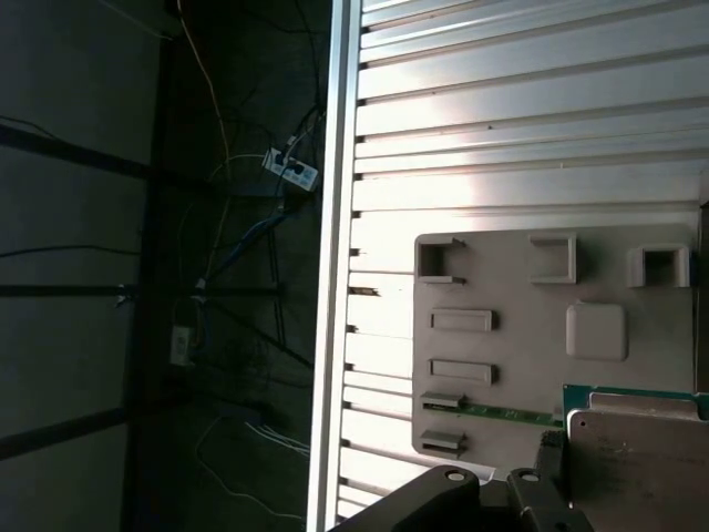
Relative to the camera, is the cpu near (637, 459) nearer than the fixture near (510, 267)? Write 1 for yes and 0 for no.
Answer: 1
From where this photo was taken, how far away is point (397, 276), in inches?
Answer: about 15.3 inches
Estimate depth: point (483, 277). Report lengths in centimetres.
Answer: about 27.6 centimetres
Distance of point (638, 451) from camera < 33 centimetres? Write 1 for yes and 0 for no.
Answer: 1
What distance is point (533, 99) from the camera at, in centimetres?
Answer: about 34.2 centimetres
